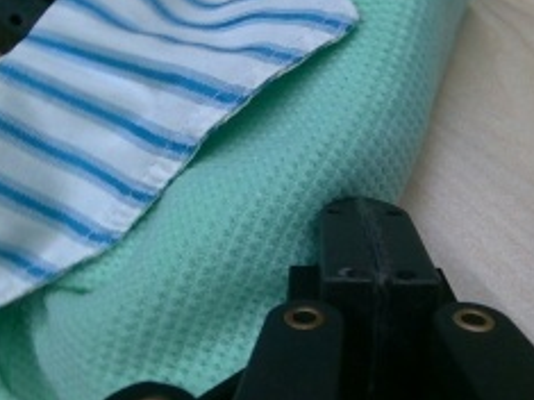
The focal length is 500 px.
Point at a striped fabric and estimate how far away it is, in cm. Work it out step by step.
Location: (28, 173)
Edges: (11, 52), (149, 206)
Apparent span = sqrt((149 - 11)^2 + (206 - 52)^2) = 207 px
Physical span ≈ 5.0 cm
Depth = focal length * physical span / apparent span = 500 * 5.0 / 207 = 12.1 cm
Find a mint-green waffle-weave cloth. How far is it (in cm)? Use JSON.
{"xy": [153, 314], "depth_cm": 8.4}
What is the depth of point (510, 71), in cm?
14.5
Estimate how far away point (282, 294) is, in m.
0.09
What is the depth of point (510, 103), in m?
0.14
